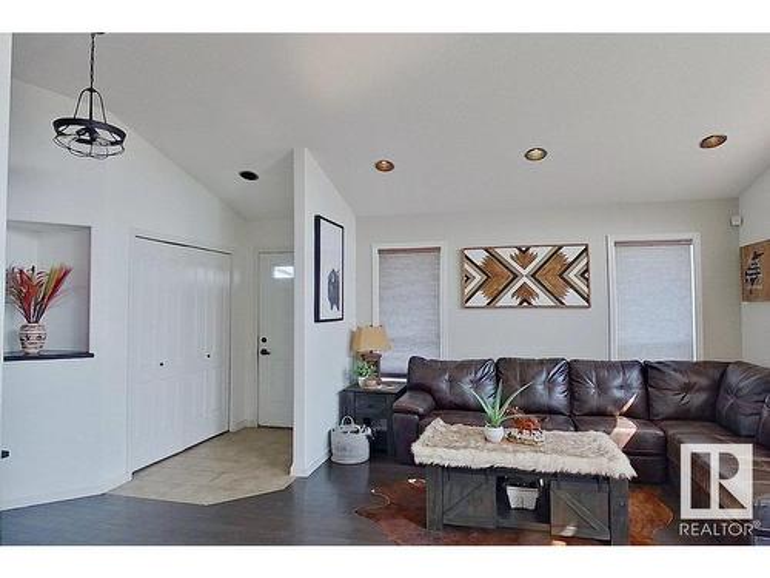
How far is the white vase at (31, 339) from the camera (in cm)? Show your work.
Edges: (32, 323), (32, 355)
Actual size ≈ 22.8 cm
Size in the image = 355 - 323 = 32 px
Focal length ≈ 470 px
Depth = focal length * actual size / size in the image = 470 * 22.8 / 32 = 334.9 cm
